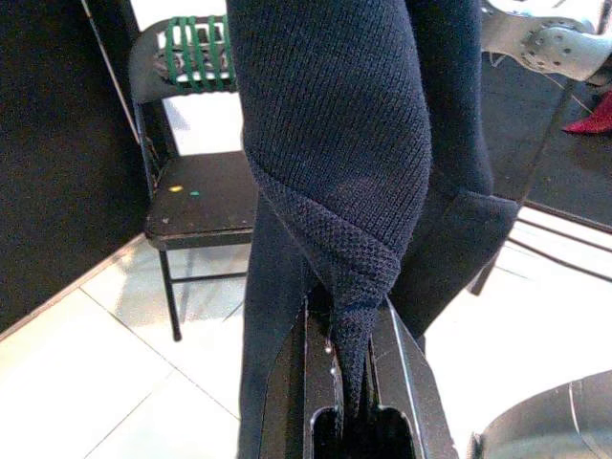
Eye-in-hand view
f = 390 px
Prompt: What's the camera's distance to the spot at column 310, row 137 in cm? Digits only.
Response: 8.2

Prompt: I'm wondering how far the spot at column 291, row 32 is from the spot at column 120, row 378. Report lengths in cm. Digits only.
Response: 104.2

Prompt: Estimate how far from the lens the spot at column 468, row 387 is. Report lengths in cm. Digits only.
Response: 87.7

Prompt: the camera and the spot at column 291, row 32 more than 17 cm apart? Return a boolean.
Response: false

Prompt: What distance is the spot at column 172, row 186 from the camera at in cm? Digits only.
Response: 91.1

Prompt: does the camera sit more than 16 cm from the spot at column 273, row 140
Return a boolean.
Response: false

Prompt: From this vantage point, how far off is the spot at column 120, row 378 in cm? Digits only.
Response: 92.7

